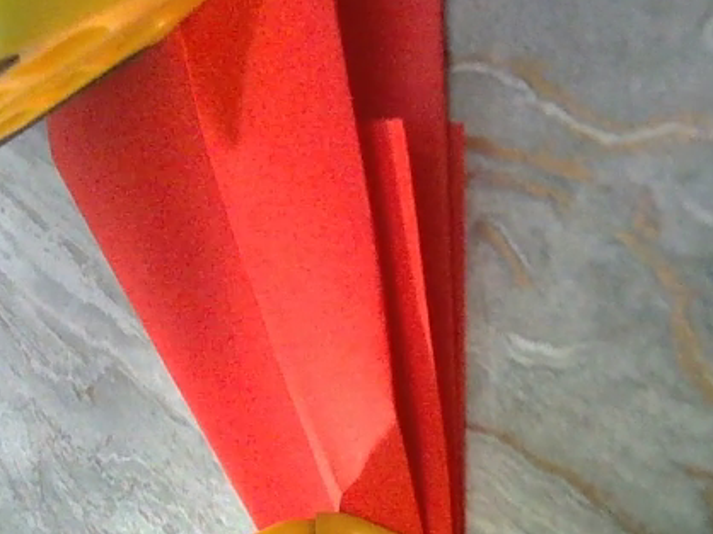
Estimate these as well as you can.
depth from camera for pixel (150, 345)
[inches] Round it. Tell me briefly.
Close to 5 inches.
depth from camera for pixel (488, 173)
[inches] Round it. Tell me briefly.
Close to 3 inches.
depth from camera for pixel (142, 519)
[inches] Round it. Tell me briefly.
Close to 5 inches.
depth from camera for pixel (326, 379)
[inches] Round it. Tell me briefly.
Close to 3 inches.
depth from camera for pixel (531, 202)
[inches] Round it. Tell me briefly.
Close to 3 inches.
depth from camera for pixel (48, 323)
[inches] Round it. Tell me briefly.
Close to 6 inches.
